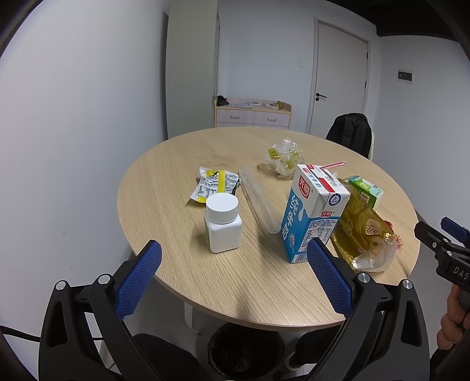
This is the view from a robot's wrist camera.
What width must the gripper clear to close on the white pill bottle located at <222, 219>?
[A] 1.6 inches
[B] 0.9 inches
A
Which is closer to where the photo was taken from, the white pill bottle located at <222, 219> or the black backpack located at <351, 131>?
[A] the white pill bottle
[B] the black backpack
A
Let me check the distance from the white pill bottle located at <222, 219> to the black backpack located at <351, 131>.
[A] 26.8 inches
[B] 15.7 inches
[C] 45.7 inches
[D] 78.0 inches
C
